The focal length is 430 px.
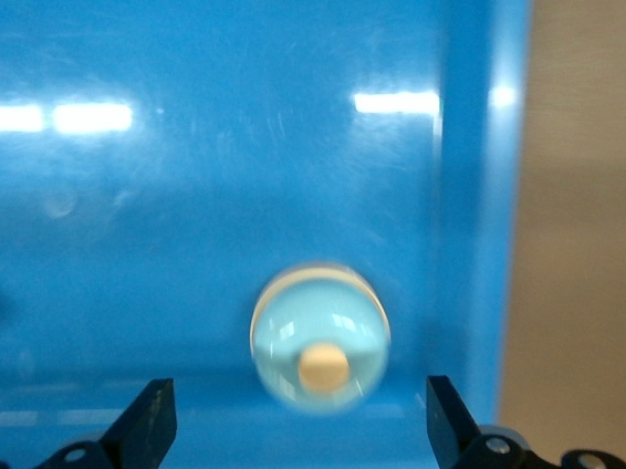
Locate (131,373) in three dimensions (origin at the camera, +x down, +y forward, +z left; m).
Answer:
(0.068, 0.214, 0.089)

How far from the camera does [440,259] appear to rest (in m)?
0.198

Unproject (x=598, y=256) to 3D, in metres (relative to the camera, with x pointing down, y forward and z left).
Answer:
(0.011, 0.212, -0.146)

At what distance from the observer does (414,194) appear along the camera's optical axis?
199 millimetres

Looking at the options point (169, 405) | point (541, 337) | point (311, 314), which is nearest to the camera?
point (169, 405)

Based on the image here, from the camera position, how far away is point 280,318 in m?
0.178

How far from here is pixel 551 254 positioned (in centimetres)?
21.1

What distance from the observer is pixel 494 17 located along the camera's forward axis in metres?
0.161

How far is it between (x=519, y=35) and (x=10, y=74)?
0.700 feet

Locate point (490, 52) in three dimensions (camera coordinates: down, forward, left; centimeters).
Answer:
(-7.2, 16.4, -7.0)

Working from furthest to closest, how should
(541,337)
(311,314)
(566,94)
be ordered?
(541,337)
(566,94)
(311,314)

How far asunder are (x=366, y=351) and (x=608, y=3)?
193 mm

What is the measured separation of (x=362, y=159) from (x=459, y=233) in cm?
5.5

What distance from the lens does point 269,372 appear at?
179 millimetres

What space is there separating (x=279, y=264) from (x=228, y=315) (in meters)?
0.036

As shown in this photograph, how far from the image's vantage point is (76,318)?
20.8 cm

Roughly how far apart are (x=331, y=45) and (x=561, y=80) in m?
0.110

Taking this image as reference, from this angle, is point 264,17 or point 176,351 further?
point 176,351

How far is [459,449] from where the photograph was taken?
11.2 cm

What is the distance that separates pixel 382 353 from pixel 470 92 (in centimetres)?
11.5

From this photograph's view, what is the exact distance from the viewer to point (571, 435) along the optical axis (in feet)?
0.755

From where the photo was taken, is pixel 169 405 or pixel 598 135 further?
pixel 598 135
